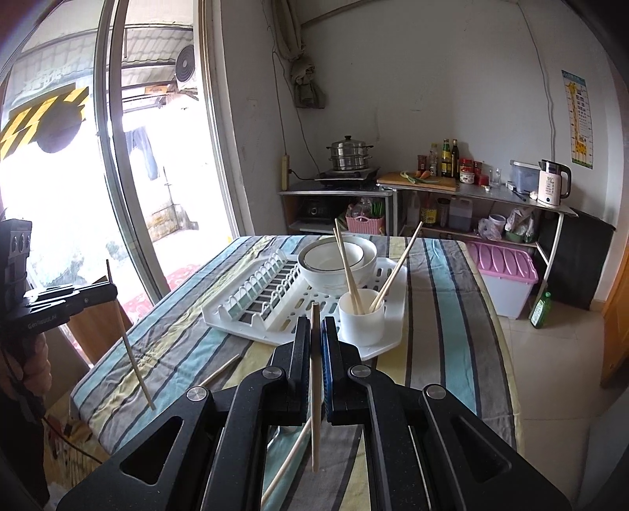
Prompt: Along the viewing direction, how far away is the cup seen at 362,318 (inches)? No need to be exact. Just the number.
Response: 12

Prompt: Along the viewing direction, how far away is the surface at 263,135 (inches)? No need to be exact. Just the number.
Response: 52

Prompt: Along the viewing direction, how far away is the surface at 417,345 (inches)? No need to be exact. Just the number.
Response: 13

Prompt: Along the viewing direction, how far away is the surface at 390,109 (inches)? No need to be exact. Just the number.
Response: 53

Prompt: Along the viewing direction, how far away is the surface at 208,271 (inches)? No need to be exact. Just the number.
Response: 26

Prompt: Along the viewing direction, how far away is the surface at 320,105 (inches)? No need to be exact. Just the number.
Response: 60

